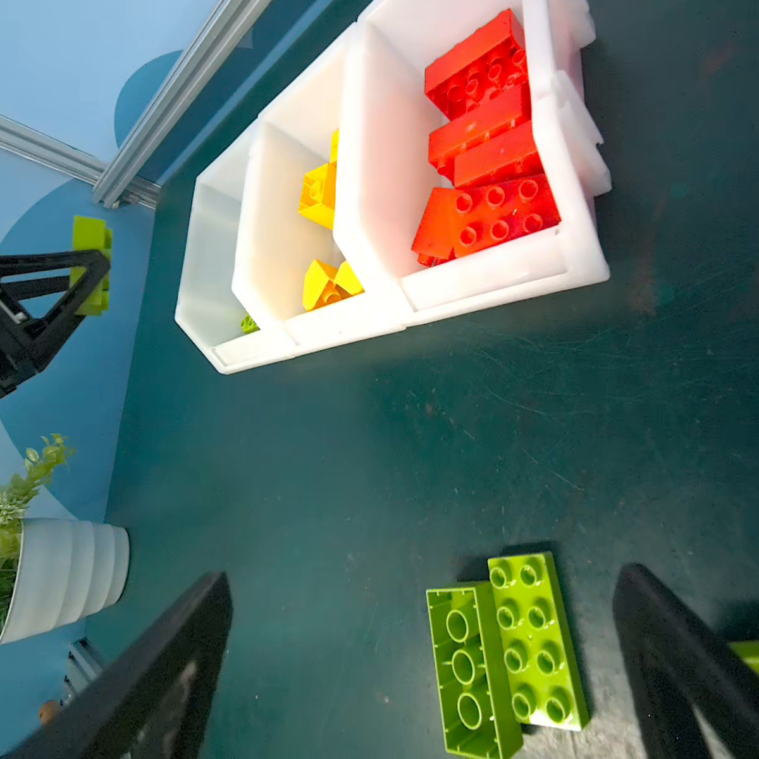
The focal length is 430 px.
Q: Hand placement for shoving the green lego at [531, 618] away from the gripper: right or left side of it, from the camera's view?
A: left
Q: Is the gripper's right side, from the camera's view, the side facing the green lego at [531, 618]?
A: yes
